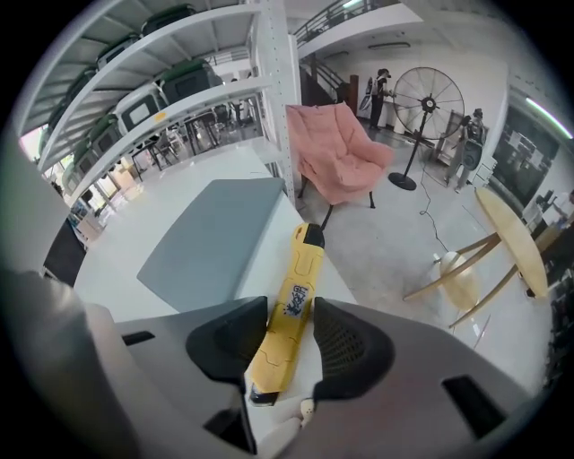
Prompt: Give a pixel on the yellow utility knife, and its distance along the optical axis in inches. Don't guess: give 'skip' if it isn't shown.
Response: (300, 270), 4.4 in

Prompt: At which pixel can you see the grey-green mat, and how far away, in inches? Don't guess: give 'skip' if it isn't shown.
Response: (212, 241), 6.2 in

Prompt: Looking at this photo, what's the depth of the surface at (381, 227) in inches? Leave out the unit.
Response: 46.1

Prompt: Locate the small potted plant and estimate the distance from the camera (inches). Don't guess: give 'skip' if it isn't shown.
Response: skip

